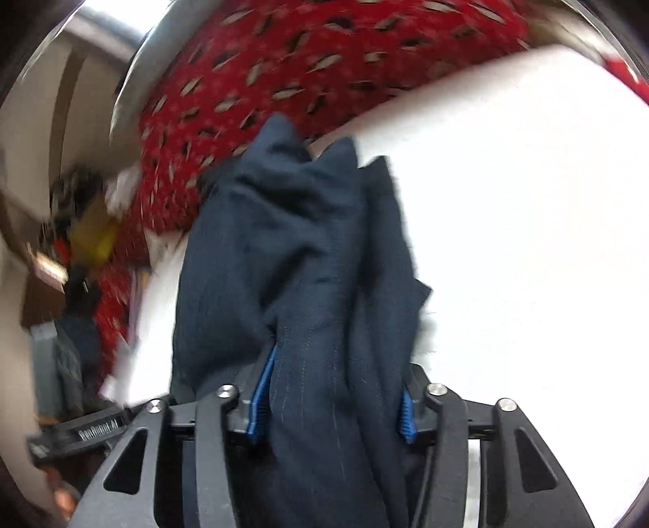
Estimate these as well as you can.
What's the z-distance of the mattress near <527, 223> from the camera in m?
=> Approximately 0.118 meters.
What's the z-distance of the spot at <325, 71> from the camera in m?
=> Approximately 0.296 meters.
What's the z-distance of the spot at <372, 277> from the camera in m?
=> Approximately 0.122 meters.
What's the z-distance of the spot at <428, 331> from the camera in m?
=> Approximately 0.138 meters.
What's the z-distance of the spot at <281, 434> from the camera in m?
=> Approximately 0.079 meters.
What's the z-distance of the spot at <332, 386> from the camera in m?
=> Approximately 0.086 meters.
